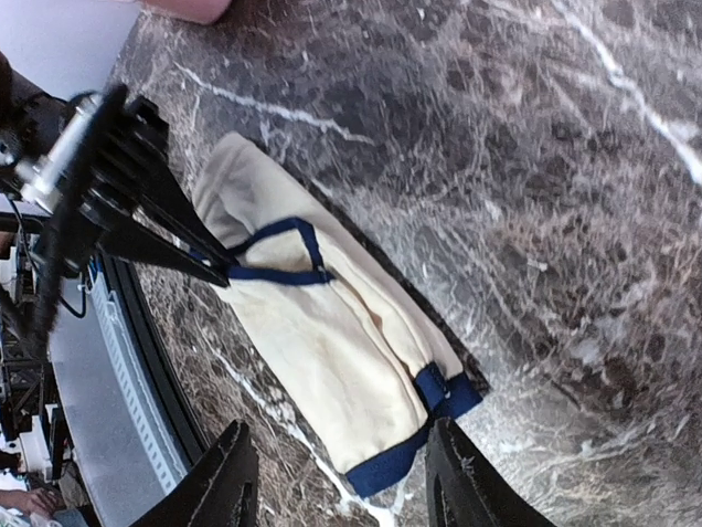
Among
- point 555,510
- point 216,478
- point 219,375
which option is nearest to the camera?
point 216,478

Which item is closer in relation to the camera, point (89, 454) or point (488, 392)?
point (488, 392)

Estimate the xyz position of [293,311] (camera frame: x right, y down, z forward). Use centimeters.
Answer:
(-2.8, 2.3, 18.4)

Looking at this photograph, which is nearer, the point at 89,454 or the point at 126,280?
the point at 126,280

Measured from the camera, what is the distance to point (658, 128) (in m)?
0.11

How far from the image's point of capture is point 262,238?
0.662 ft

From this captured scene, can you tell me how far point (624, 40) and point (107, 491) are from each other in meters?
0.72

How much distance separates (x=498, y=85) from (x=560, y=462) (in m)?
0.16

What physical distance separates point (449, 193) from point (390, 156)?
0.122ft

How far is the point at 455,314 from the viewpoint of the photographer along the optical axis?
0.16 meters

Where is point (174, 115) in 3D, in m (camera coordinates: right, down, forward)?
(-0.165, -0.139, 0.311)

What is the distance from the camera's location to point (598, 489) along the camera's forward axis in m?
0.11

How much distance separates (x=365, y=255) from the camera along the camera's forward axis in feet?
0.58

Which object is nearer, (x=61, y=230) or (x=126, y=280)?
(x=61, y=230)

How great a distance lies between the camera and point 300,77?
217 mm

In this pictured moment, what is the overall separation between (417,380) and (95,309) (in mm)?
441

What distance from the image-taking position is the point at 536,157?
0.455ft

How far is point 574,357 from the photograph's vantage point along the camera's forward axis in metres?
0.13

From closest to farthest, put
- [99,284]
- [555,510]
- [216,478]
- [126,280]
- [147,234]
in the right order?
1. [216,478]
2. [555,510]
3. [147,234]
4. [126,280]
5. [99,284]

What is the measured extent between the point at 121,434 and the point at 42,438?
65.1 cm

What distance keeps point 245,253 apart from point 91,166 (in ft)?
0.40

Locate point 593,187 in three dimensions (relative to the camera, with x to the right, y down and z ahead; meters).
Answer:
(0.095, -0.029, 0.125)

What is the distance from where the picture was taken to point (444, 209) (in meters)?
0.16
